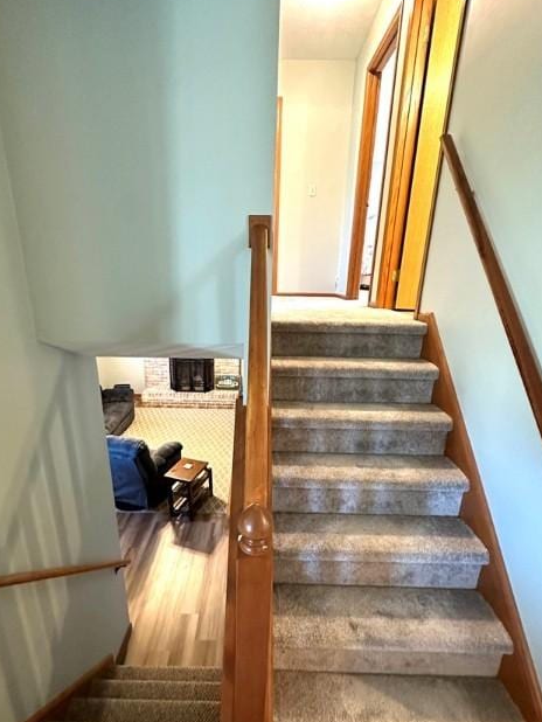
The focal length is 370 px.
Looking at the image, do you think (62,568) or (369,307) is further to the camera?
(369,307)

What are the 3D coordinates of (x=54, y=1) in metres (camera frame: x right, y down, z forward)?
(-0.76, -1.24, 1.39)

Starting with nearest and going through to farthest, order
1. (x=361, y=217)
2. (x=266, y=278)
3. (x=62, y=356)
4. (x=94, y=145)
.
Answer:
1. (x=266, y=278)
2. (x=94, y=145)
3. (x=62, y=356)
4. (x=361, y=217)

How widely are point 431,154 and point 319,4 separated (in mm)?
1651

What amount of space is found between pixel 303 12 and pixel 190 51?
2527 millimetres

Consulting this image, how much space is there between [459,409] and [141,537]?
336cm

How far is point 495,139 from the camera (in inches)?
66.9

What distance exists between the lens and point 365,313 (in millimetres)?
2676

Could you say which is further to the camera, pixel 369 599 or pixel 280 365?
pixel 280 365

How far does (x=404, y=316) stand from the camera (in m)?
2.56

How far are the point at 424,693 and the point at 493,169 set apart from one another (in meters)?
2.07

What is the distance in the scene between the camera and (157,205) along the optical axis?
5.18 feet

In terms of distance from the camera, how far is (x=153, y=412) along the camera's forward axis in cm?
670

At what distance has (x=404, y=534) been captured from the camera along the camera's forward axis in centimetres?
155

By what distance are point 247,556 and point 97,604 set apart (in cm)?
215

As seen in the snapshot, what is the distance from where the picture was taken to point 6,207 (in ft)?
4.74

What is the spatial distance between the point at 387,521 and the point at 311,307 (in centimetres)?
193

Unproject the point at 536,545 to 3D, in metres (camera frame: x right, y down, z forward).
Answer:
(0.89, 0.63, 1.26)

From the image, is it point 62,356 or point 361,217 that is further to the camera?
point 361,217

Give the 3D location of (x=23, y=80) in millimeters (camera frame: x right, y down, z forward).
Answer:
(-904, -1014, 1414)

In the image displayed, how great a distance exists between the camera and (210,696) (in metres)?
1.90

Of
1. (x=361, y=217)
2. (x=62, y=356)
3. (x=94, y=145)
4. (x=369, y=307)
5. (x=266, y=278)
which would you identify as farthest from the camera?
(x=361, y=217)

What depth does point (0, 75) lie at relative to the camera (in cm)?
140
